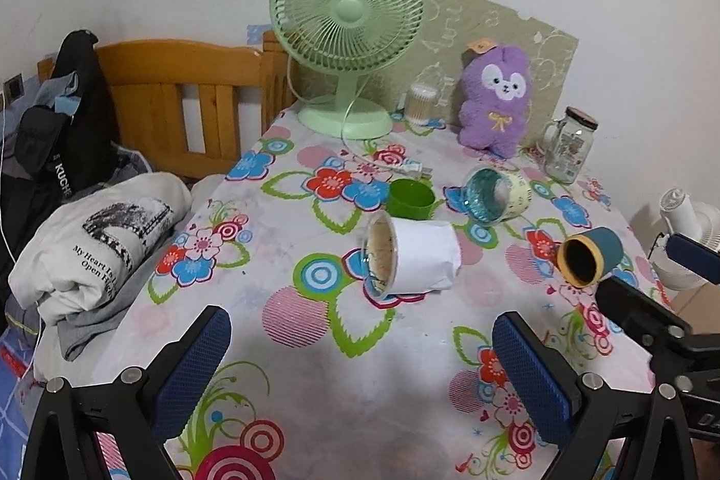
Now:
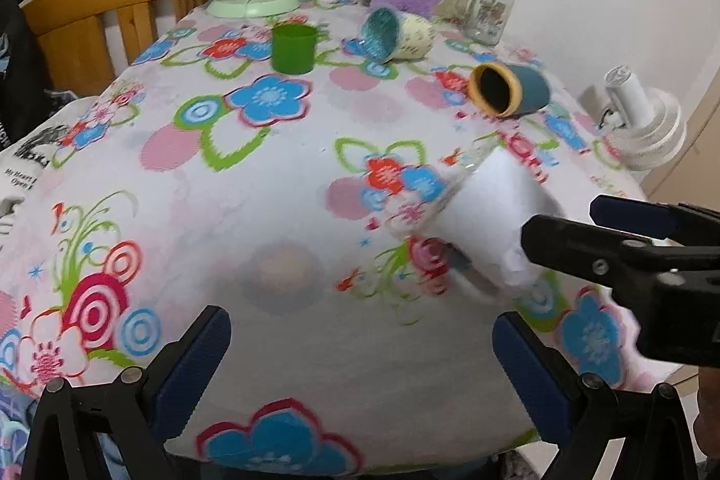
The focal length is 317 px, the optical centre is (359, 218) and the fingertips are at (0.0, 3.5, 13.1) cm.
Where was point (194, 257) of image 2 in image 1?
[336, 443]
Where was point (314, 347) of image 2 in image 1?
out of view
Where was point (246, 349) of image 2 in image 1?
out of view
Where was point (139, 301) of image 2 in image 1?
[285, 478]
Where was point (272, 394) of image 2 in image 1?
out of view
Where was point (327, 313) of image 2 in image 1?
out of view
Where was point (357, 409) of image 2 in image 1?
out of view
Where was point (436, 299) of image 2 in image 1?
[523, 472]
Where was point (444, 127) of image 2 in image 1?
[538, 307]
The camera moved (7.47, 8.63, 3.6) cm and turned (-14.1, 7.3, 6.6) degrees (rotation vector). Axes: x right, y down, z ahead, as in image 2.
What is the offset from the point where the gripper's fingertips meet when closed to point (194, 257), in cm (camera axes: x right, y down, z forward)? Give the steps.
Same point in image 1: (336, 443)
Lens distortion: too large to triangulate
Depth by eye ~ 16.9 cm
Right of the camera ~ -9.8 cm
Down from the camera ~ 2.3 cm
Offset = (right, down, depth) - fingertips = (-9.8, 2.3, 16.9) - (0.0, 3.5, 13.1) = (-9.8, -1.2, 3.8) cm
Between the fingers? no
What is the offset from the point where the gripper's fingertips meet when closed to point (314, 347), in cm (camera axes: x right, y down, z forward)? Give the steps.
Same point in image 1: out of view, so can't triangulate
Depth by eye ~ 15.1 cm
Right of the camera ~ -2.3 cm
Down from the camera ~ 6.6 cm
Offset = (right, down, depth) - fingertips = (-2.3, 6.6, 15.1) - (0.0, 3.5, 13.1) = (-2.3, 3.1, 2.0) cm
Between the fingers? no
